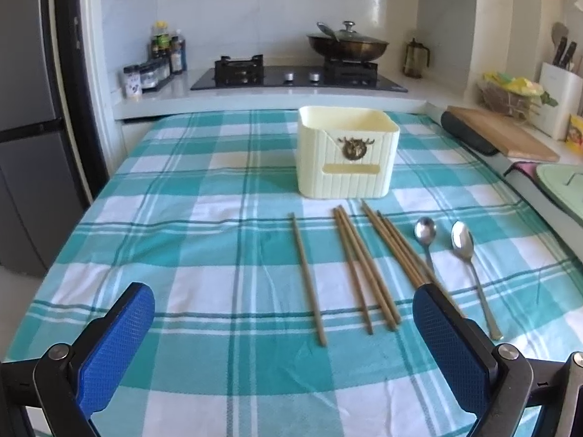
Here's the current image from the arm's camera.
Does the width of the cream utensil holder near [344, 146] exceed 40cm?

nope

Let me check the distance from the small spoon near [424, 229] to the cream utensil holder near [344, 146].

17.2cm

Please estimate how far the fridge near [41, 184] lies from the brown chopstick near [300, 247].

104.6cm

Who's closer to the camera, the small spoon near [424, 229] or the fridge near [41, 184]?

the small spoon

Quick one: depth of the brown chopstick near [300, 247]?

40.6cm

